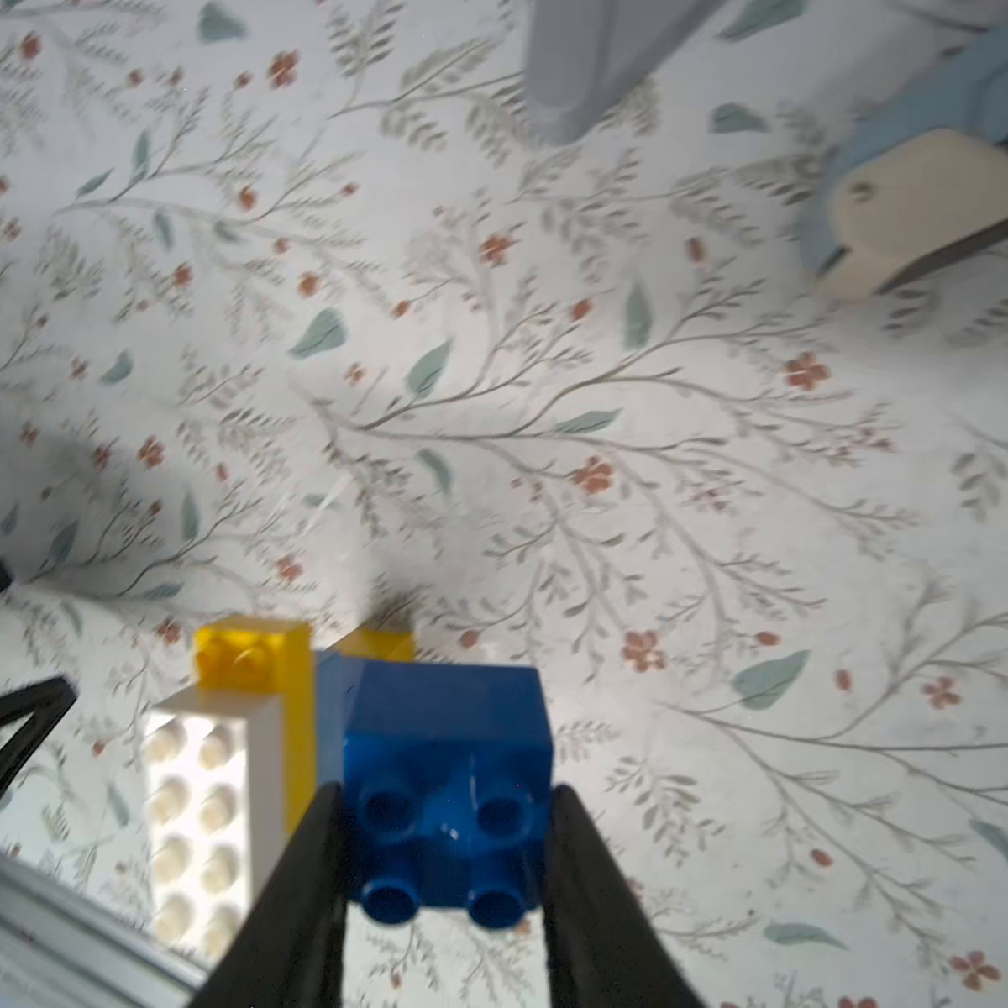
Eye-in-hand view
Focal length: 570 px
Which way, left or right, is the correct direction to pan the camera to centre the yellow brick at <255, 656>?
left

Sorting the blue brick at <446, 737> and the yellow brick at <255, 656> by pixel x in descending order, which comes first, the yellow brick at <255, 656> or the blue brick at <446, 737>?
the blue brick

